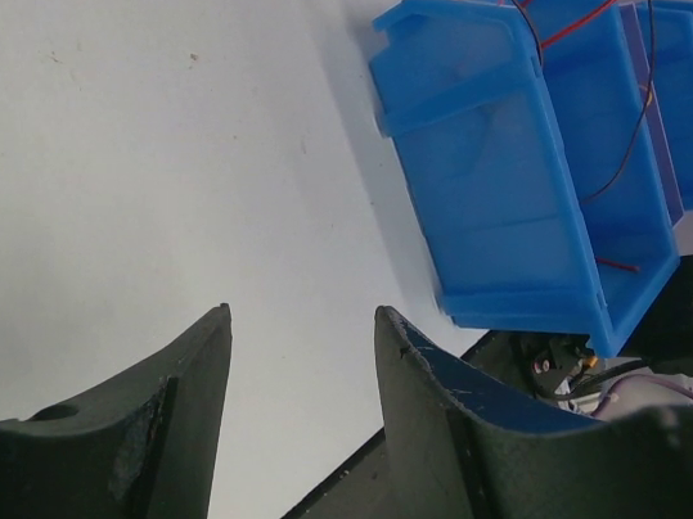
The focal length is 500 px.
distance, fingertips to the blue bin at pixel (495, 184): 20.9 cm
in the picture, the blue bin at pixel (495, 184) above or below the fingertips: above
